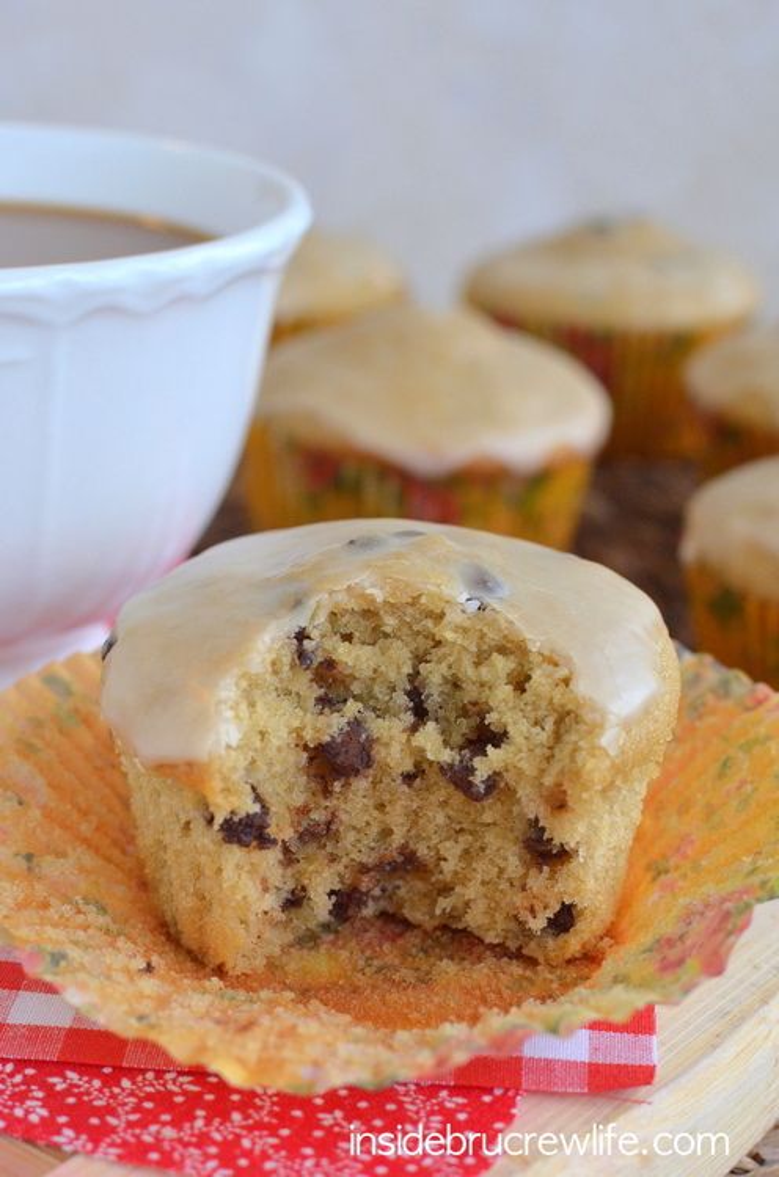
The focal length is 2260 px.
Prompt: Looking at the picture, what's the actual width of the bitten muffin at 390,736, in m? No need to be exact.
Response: 0.07

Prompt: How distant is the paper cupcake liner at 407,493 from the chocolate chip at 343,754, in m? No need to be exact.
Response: 0.17

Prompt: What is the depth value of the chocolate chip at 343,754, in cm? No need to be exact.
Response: 28

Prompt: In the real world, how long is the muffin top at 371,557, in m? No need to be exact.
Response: 0.07

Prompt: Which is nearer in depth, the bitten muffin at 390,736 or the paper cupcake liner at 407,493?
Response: bitten muffin

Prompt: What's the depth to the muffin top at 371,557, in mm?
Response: 278

